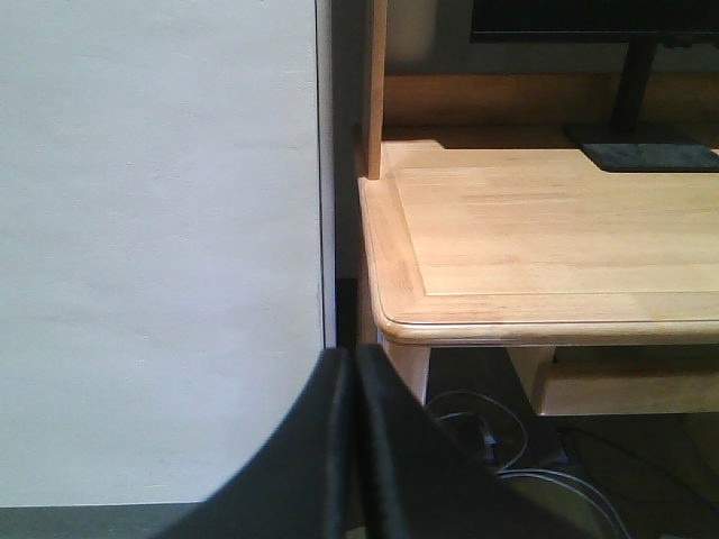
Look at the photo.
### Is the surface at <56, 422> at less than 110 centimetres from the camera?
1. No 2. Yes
2

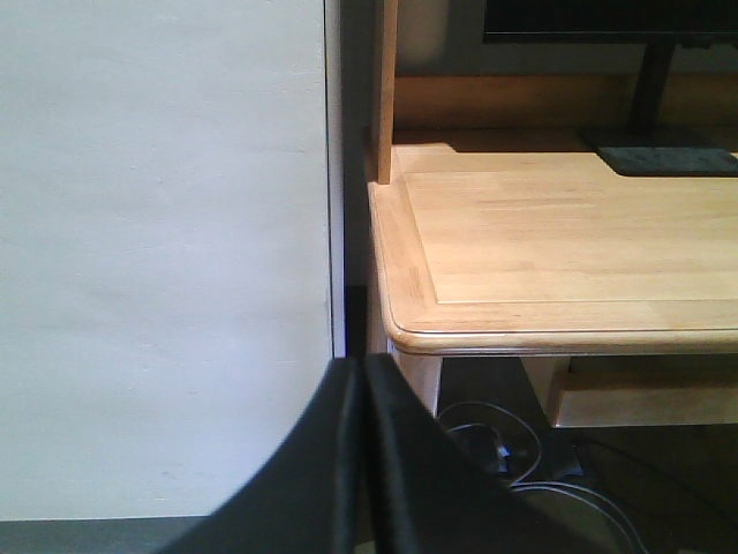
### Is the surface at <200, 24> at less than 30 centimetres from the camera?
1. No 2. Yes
1

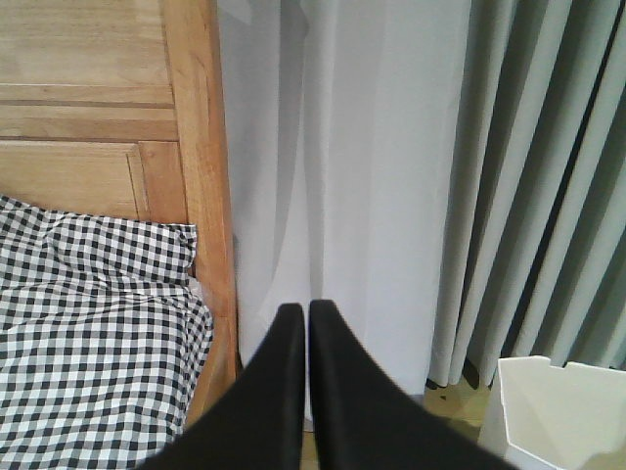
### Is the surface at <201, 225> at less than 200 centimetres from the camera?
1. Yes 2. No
1

